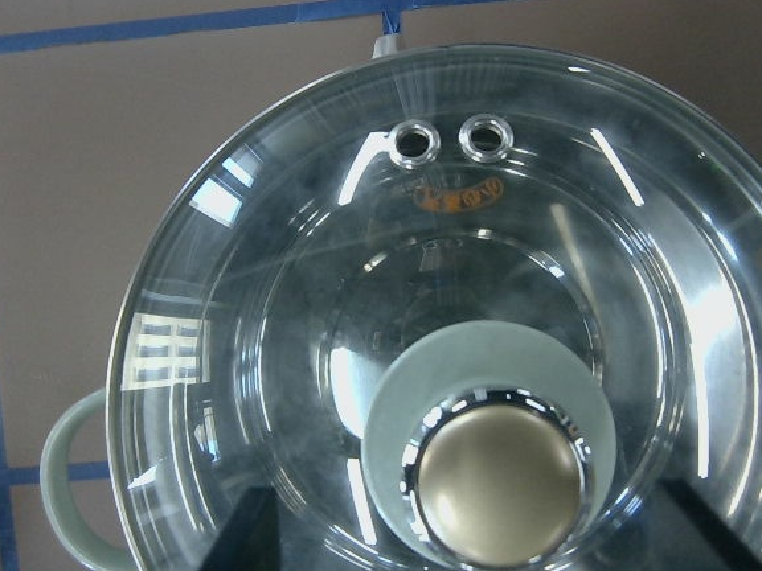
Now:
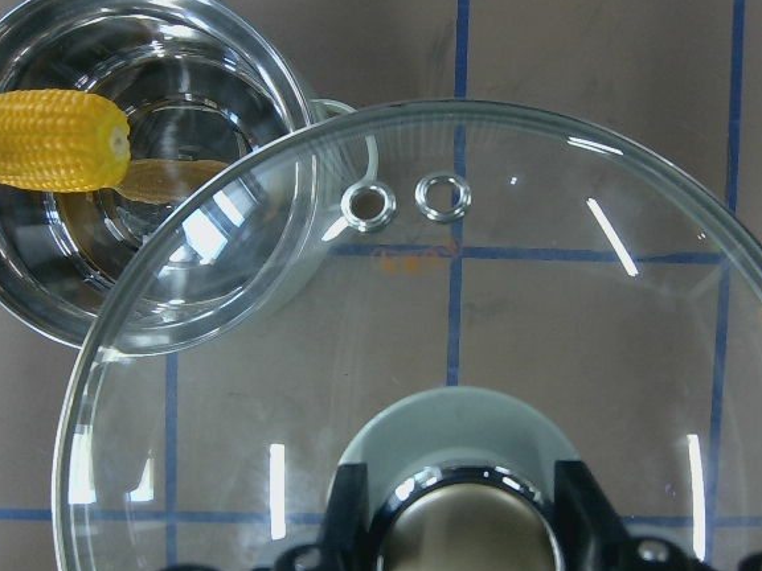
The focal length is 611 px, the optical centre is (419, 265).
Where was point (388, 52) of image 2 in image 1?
[737, 103]
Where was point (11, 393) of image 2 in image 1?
out of view
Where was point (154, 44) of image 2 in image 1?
hidden
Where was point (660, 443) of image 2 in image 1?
out of view
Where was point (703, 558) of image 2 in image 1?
out of view
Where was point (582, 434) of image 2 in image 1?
out of view
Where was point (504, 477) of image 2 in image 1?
moved
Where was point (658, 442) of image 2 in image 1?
out of view
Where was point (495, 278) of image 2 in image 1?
out of view
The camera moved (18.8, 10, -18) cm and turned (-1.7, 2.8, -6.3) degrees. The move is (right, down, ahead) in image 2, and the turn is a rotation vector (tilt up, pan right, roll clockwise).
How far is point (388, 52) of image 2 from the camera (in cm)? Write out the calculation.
Match in image 1: (737, 103)
Lens distortion: small
Corrected for the turn = (737, 103) rotated by (1.7, -2.8, 6.3) degrees = (719, 121)
Shift in x = 719 - 388 = 331 px
Pixels from centre = 719 - 419 = 300 px
Depth = (focal length * move right - pixels from centre * move ahead) / shift = (611 * 18.8 - 300 * (-18)) / 331 = (11486.8 - (-5400)) / 331 = 16886.8 / 331 = 51.0 cm
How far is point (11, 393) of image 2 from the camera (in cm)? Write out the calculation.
Match in image 1: out of view, so can't triangulate
Estimated depth: about 52.1 cm
